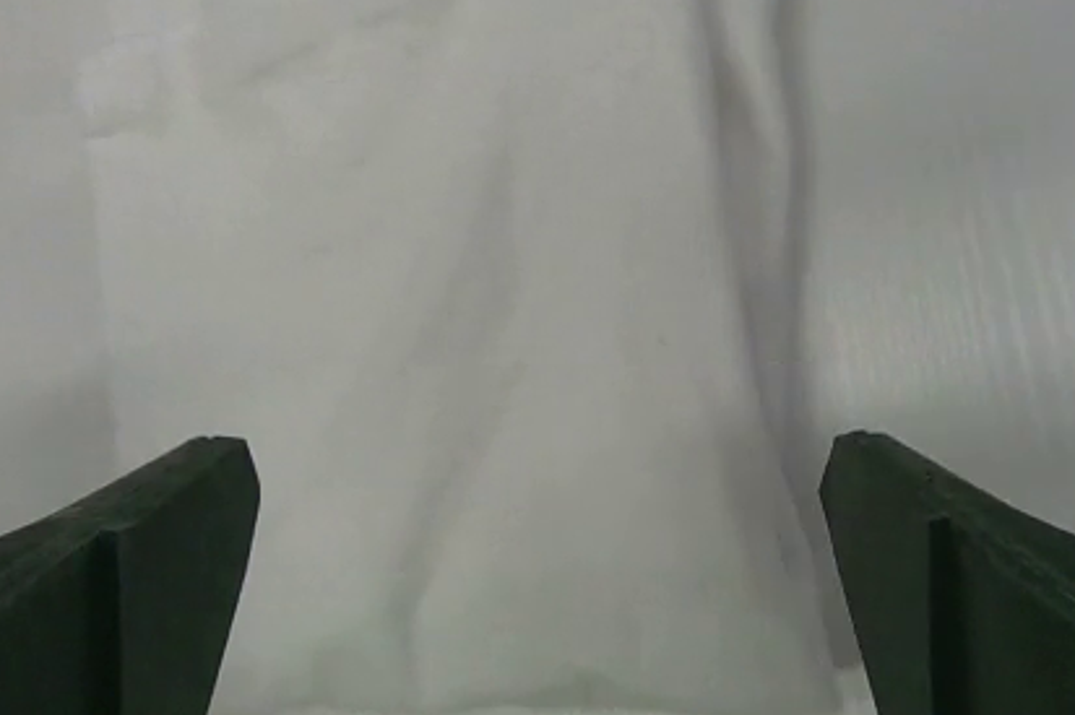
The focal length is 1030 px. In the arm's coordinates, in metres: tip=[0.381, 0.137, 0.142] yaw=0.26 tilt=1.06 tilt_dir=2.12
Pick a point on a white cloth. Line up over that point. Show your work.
White cloth: at (443, 139)
Spot straight below the gripper: (779, 455)
Error right in the image ≈ -0.099 m
Error up in the image ≈ 0.096 m
Image right, in the arm's axes = (cos(yaw), sin(yaw)) = (cos(0.26), sin(0.26)) = (0.966, 0.257)
Image up, in the arm's axes = (-sin(yaw), cos(yaw)) = (-0.257, 0.966)
Move = error right * image right + error up * image up = -0.099 * (0.966, 0.257) + 0.096 * (-0.257, 0.966) = (-0.120, 0.067) m
New position = tip + move = (0.381, 0.137) + (-0.120, 0.067) = (0.261, 0.204) m
Distance to move = sqrt((-0.120)^2 + 0.067^2) = 0.137 m
Already lined up (within 0.02 m)? 0.137 >= 0.02, so no
